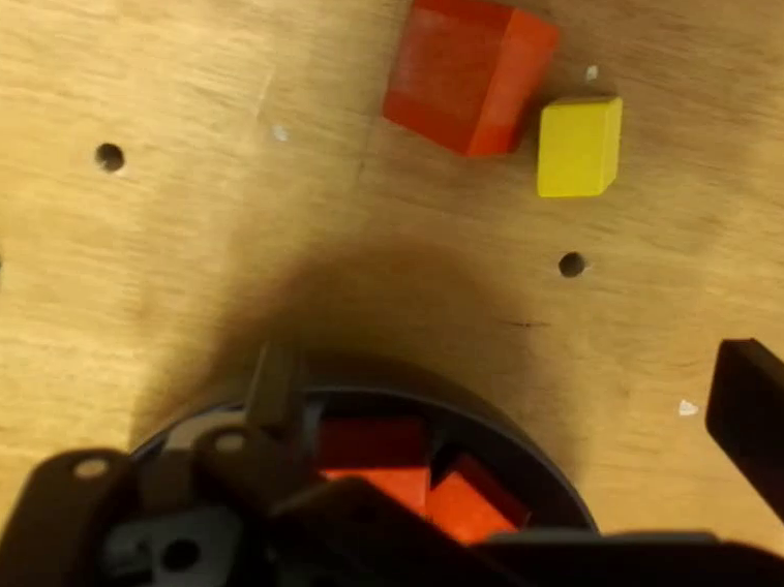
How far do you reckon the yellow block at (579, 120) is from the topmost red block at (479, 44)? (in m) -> 0.042 m
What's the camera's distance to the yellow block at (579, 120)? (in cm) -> 22.7 cm
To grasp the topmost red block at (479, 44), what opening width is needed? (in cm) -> 4.2 cm
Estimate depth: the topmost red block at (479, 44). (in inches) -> 8.1 in
